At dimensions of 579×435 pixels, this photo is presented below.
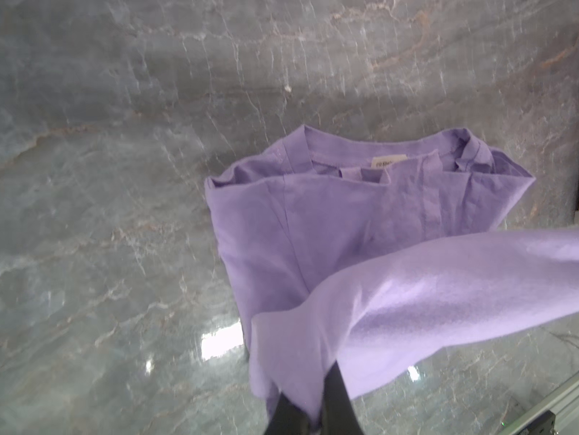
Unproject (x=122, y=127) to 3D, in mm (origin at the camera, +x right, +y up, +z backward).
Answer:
(-100, 51, -156)

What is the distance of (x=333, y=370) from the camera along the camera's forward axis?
0.240 ft

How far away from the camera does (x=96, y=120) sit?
15.2cm

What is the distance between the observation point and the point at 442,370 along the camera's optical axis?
0.995 feet

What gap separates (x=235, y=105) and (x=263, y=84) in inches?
0.98

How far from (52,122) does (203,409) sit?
0.702 feet

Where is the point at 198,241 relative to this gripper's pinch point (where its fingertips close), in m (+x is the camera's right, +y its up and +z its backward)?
(-0.073, 0.033, -0.085)

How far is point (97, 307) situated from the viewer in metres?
0.170

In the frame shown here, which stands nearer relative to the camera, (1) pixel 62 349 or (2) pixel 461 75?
(1) pixel 62 349

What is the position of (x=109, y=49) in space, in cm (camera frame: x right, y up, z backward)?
(-10.2, 9.0, -14.8)

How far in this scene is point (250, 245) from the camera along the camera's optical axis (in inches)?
7.12

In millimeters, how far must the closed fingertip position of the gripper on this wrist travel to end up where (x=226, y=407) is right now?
167

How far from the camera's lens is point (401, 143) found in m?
0.212

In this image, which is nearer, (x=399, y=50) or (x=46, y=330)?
(x=46, y=330)

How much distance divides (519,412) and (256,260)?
57.6 cm

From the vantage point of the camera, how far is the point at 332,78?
0.618 ft

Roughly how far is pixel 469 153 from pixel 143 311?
0.312 m

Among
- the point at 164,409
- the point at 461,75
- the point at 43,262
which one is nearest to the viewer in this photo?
the point at 43,262

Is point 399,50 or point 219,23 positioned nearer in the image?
point 219,23

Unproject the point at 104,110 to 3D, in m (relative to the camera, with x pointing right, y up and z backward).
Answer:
(-0.108, 0.059, -0.152)

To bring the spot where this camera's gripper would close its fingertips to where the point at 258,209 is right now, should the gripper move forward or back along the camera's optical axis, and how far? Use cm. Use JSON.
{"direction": "forward", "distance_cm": 8.4}

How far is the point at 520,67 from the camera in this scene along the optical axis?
9.83 inches

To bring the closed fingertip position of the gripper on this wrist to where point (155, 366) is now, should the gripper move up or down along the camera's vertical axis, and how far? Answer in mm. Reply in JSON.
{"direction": "down", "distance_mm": 53}

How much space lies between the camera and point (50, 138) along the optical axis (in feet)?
0.485

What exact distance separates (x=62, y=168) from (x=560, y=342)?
729 millimetres

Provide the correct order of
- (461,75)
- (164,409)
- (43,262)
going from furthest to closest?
(461,75), (164,409), (43,262)

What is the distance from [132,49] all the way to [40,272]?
0.442ft
